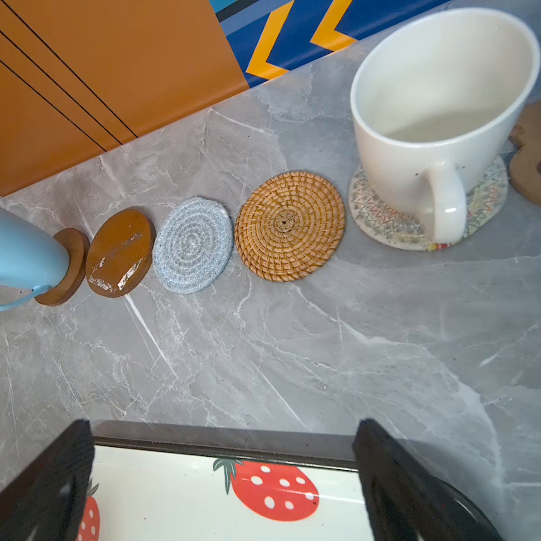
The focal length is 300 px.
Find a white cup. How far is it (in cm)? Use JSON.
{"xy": [437, 112], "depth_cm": 20.5}
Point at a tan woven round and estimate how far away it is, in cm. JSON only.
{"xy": [289, 226], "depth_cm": 28.8}
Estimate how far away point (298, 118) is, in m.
0.33
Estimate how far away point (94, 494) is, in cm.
29.1
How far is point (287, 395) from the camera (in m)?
0.24
